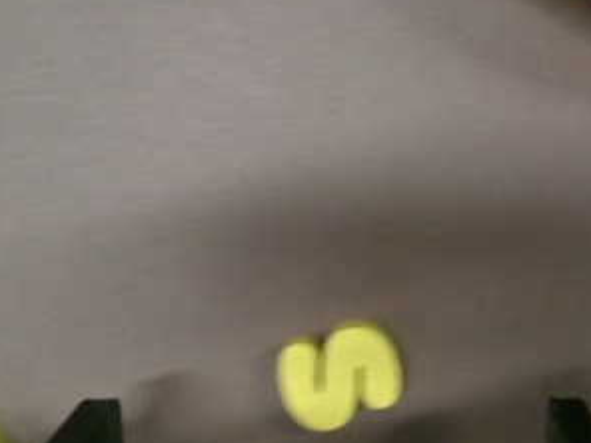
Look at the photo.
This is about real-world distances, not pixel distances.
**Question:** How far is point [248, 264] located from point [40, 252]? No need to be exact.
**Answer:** 5 centimetres

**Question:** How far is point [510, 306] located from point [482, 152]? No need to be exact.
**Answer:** 4 centimetres

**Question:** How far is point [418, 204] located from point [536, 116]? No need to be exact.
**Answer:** 3 centimetres

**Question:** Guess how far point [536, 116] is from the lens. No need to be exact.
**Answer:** 17 centimetres

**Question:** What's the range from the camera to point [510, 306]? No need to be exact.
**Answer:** 17 centimetres

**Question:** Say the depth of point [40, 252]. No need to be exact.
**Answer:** 18 centimetres

